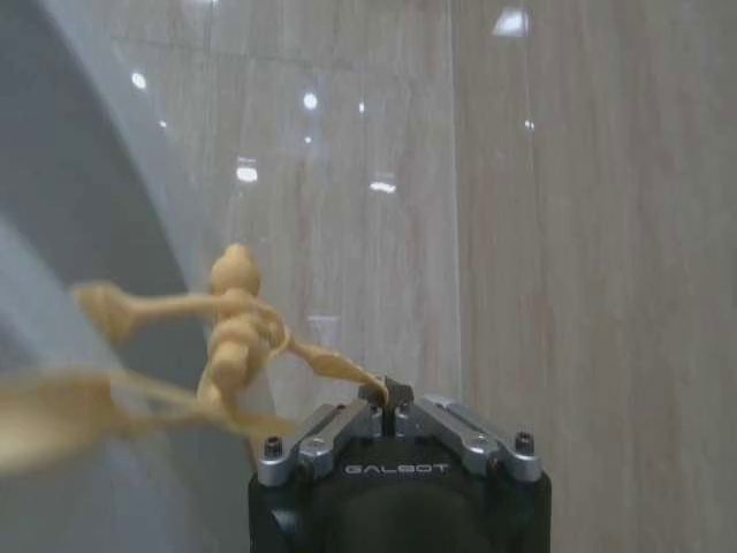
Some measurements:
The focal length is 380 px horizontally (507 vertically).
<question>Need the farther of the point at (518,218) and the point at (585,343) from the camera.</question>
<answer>the point at (518,218)</answer>
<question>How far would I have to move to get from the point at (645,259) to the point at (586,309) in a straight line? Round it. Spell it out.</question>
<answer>eight centimetres</answer>
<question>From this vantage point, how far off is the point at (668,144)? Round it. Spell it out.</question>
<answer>thirty-three centimetres</answer>
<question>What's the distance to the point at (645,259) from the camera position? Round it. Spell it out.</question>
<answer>thirty-five centimetres</answer>
